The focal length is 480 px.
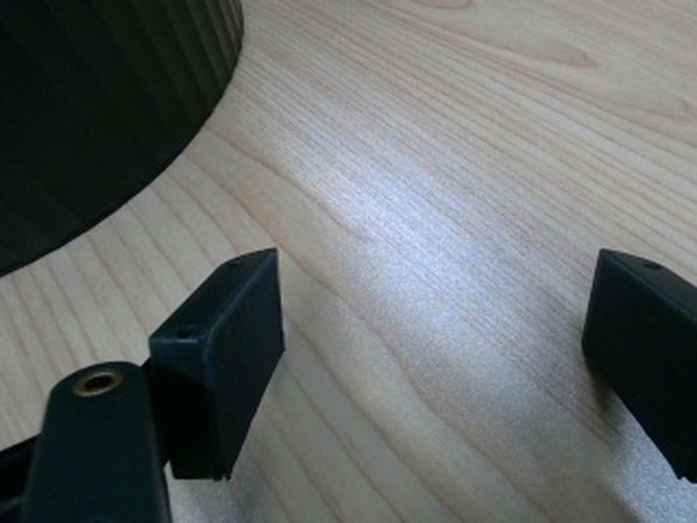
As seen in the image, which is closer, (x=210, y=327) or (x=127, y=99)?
(x=210, y=327)

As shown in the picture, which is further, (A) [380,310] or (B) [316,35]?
(B) [316,35]

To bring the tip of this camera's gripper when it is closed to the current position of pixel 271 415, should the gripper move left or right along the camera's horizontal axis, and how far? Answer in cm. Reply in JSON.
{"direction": "left", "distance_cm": 3.5}

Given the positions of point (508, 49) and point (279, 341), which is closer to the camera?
point (279, 341)

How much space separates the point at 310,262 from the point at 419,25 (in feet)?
0.331

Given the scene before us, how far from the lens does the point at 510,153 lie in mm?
131

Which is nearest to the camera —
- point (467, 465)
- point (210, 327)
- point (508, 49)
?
point (210, 327)

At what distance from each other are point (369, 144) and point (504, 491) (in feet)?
0.319

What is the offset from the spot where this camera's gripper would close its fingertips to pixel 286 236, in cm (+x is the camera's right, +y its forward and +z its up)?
(-3.4, 1.7, 1.3)

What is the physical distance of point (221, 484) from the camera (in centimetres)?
10.0

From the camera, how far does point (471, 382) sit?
0.332ft

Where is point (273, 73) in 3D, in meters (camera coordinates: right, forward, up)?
(-0.025, 0.163, 0.064)

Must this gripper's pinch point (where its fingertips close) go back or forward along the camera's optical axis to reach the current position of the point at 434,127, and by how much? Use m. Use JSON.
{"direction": "forward", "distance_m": 0.029}

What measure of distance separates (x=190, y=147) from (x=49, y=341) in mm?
67

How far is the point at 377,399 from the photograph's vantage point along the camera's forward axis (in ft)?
0.337

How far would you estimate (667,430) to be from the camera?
0.220ft

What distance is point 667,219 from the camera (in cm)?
11.4

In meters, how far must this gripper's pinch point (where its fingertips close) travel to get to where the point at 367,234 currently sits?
0.023

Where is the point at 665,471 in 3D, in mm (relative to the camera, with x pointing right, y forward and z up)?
(62, 87, -41)

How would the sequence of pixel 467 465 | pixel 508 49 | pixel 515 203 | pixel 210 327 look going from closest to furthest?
pixel 210 327, pixel 467 465, pixel 515 203, pixel 508 49

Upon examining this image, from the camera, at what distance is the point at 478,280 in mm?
113

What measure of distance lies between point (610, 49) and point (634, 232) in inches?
2.82

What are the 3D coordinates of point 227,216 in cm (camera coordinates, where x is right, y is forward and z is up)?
(-3.3, 13.5, 1.2)

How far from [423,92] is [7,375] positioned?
136 millimetres

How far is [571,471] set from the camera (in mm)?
90

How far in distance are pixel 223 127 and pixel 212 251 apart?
46mm

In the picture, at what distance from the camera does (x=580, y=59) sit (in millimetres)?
146
